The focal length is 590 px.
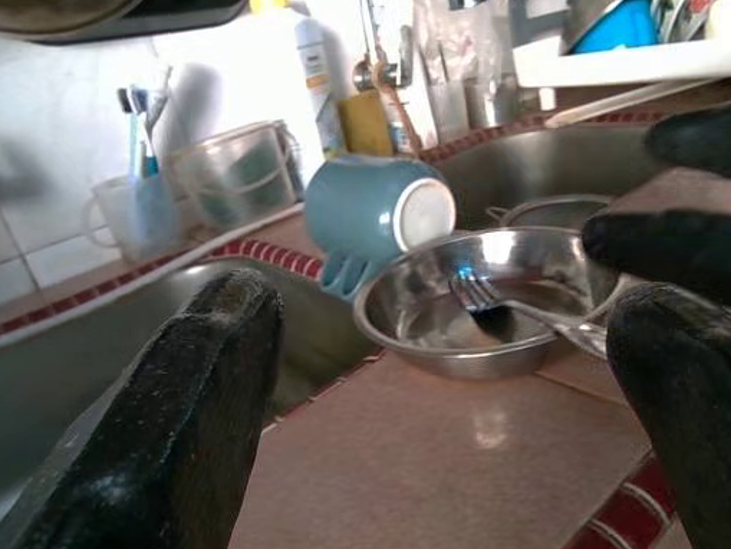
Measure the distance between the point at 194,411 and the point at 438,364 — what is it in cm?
21.2

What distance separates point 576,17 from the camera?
32.32 inches

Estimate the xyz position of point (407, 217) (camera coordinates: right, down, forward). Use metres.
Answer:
(0.028, -0.038, 0.385)

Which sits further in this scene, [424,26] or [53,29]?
[424,26]

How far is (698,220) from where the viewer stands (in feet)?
0.53

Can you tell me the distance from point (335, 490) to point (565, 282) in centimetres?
18.0

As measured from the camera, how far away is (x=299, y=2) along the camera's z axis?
27.46 inches

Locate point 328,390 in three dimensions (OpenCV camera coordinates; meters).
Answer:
(-0.019, 0.059, 0.302)

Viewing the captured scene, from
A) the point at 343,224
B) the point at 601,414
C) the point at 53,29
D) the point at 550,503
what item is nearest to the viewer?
the point at 550,503

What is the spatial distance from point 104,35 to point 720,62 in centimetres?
65.0

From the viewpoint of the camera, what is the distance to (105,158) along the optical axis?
605 mm

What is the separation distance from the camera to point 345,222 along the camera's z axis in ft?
1.35

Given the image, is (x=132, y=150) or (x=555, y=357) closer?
(x=555, y=357)

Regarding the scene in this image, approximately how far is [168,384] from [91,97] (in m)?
0.60

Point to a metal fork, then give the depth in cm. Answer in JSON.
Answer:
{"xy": [494, 302], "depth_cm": 33.7}

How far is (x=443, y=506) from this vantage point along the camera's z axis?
21.1 centimetres

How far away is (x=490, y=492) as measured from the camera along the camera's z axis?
0.693 feet

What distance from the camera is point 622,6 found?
30.52 inches
